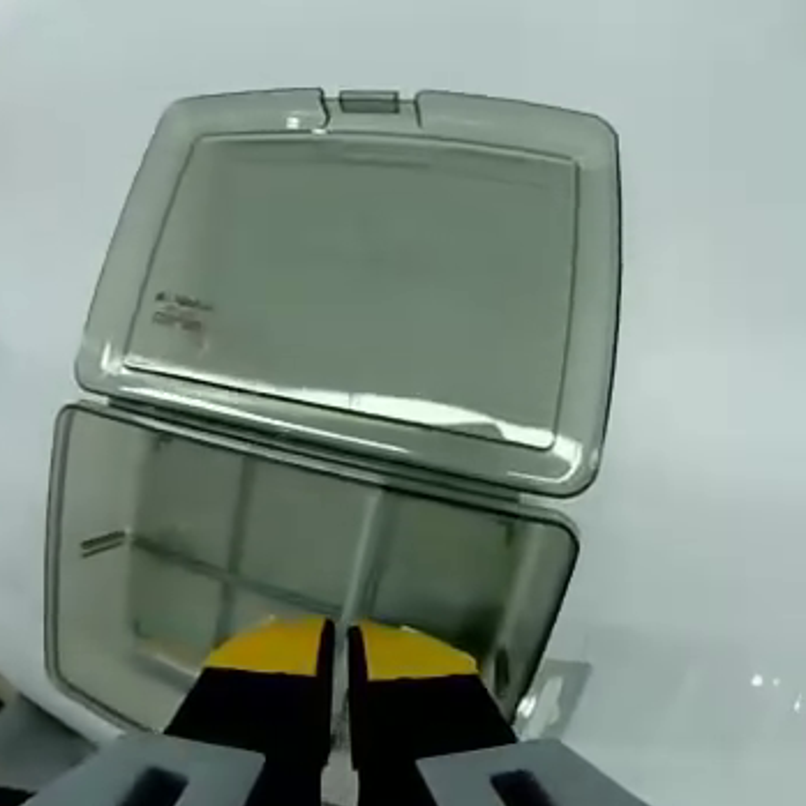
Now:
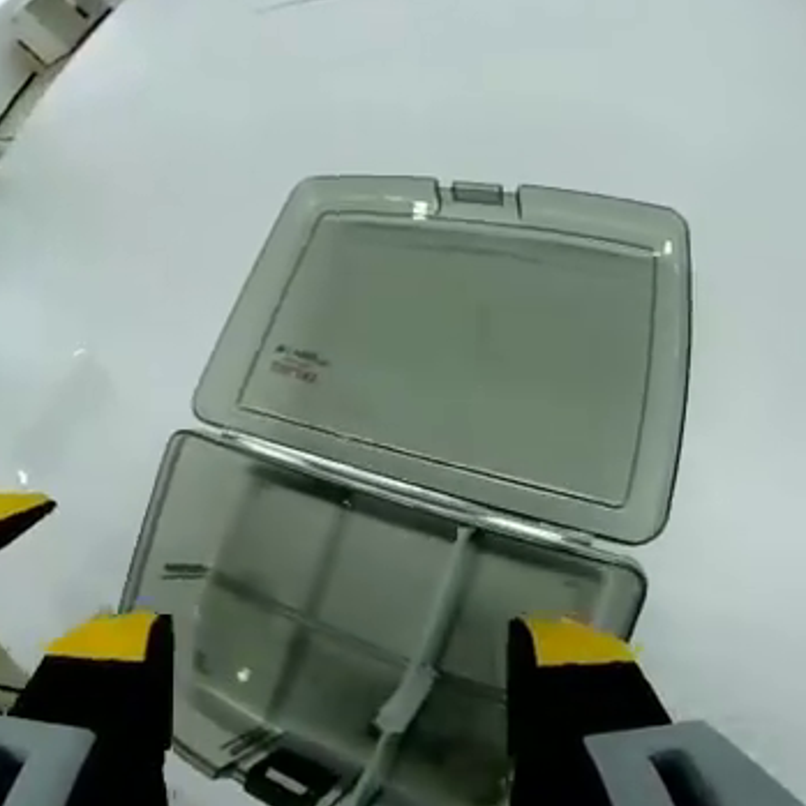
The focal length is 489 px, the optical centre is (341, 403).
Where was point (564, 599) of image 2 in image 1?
[493, 543]
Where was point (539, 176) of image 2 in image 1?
[442, 83]
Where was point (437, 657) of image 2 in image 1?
[368, 606]
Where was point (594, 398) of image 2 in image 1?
[511, 329]
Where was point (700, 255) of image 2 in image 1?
[629, 169]
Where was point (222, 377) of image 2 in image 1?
[103, 336]
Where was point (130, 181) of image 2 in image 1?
[4, 123]
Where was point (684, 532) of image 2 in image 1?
[616, 463]
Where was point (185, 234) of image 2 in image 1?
[61, 173]
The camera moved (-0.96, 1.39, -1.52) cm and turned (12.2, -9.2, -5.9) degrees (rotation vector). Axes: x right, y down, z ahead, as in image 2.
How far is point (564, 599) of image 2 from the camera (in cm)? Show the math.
In image 1: (493, 543)
Lens distortion: too large to triangulate
Depth ≈ 14.4 cm
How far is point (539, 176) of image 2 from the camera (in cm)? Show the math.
In image 1: (442, 83)
Lens distortion: too large to triangulate
Depth ≈ 19.2 cm
